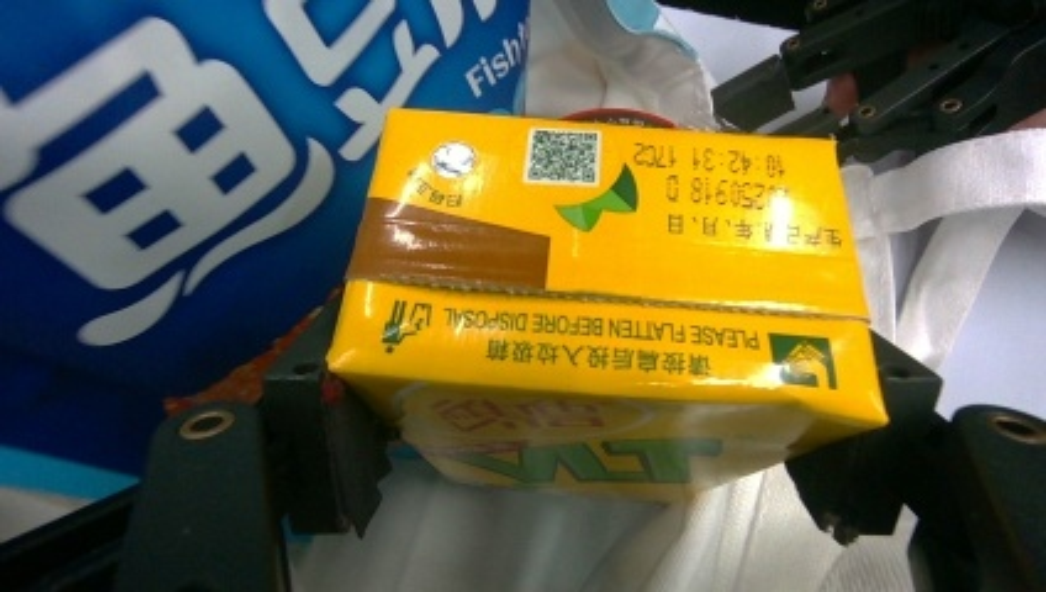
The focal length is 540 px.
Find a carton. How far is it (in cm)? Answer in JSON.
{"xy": [605, 339], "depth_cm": 6.4}
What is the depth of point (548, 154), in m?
0.071
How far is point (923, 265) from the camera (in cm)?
22.7
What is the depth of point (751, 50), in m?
0.300
